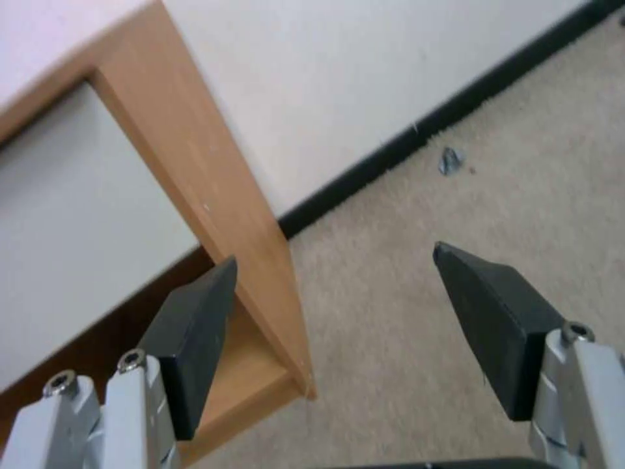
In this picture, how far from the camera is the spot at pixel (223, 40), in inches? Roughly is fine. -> 23
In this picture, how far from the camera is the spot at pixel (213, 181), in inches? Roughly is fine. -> 17
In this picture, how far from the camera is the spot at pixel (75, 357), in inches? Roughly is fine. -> 23
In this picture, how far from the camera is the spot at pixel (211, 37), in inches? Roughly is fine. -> 23
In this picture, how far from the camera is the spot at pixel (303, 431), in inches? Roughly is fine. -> 19
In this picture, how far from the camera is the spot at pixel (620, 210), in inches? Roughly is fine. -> 19
